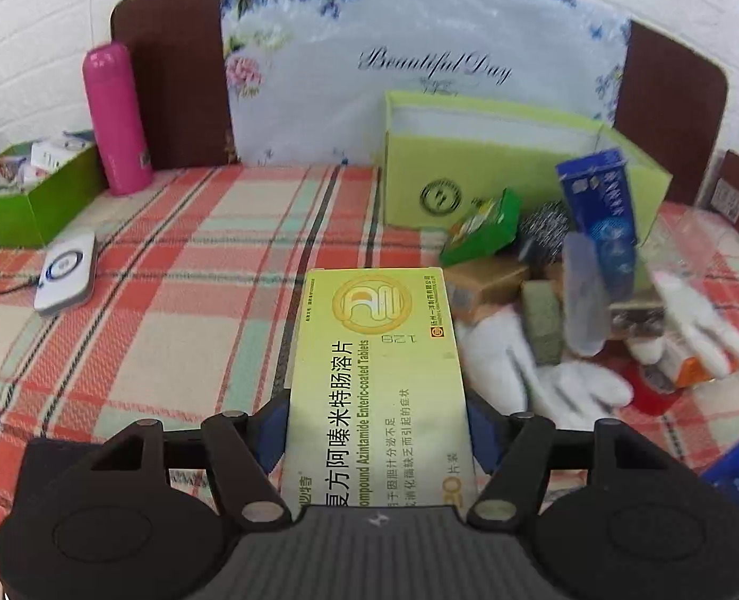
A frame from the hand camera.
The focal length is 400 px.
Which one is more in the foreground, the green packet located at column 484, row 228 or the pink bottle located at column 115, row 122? The green packet
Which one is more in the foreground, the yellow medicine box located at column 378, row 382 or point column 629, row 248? The yellow medicine box located at column 378, row 382
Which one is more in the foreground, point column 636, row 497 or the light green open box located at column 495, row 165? Point column 636, row 497
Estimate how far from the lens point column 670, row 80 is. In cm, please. Approximately 34.6 cm
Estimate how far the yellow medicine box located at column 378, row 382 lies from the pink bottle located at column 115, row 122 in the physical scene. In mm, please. Approximately 441 mm
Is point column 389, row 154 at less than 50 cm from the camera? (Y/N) Y
